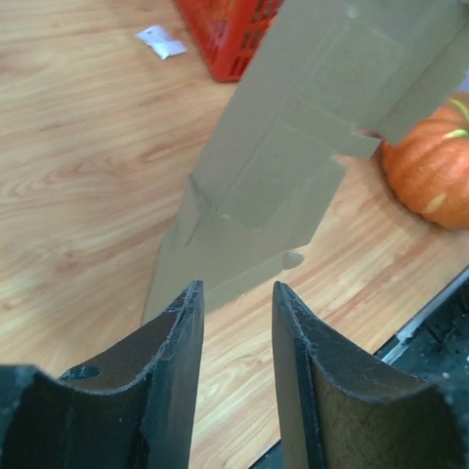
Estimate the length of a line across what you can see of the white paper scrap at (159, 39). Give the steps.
True size ≈ 6.1 cm
Edge pixels: (147, 28), (175, 54)
Size in the image = √((175 − 147)² + (54 − 28)²) = 38 px
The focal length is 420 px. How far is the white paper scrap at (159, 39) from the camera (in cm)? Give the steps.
Distance from the camera = focal length × true size ÷ size in the image = 420 × 6.1 ÷ 38 = 67.4 cm
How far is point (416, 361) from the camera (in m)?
0.536
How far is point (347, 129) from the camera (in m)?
0.205
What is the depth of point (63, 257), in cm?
44.4
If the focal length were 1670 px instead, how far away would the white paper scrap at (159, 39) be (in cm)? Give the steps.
Distance from the camera = focal length × true size ÷ size in the image = 1670 × 6.1 ÷ 38 = 268.1 cm
